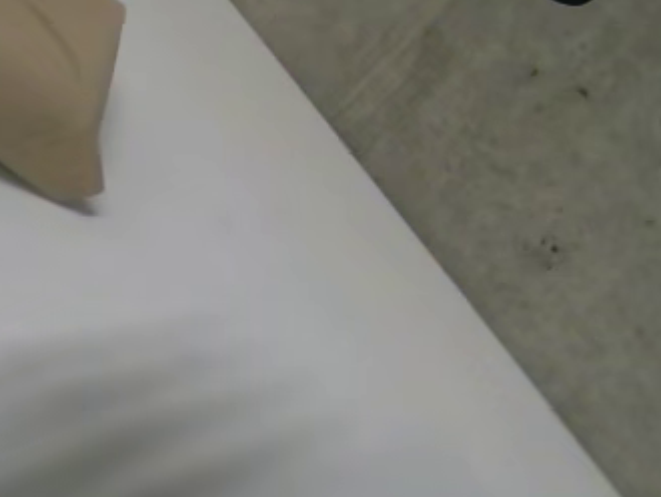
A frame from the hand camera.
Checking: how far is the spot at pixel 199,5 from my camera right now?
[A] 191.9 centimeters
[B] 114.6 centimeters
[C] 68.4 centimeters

C

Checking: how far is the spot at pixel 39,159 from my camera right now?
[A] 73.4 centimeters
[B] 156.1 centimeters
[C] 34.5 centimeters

C

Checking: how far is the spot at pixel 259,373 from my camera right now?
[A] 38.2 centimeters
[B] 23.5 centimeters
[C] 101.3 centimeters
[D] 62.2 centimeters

A

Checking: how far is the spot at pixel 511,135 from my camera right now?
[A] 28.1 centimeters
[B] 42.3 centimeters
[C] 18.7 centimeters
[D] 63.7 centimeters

D

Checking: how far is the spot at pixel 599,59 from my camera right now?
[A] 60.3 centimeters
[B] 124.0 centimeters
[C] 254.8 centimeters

A

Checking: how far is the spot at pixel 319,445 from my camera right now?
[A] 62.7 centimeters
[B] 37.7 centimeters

B

